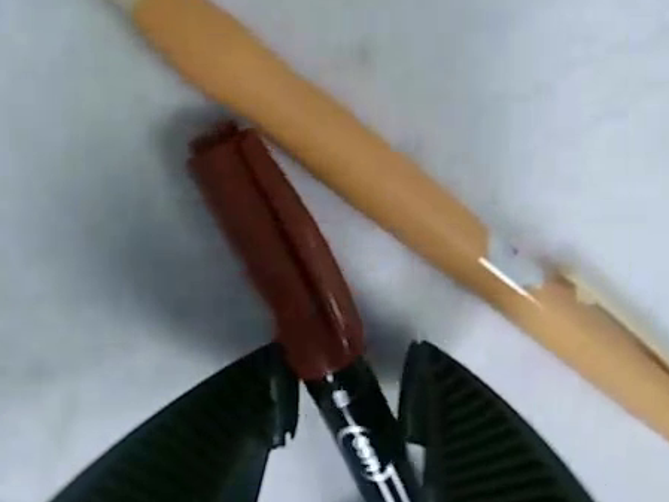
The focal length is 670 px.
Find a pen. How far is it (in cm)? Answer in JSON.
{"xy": [201, 39], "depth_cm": 10.5}
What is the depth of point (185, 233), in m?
0.124
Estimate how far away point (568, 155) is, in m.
0.133
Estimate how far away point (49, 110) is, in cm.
10.9
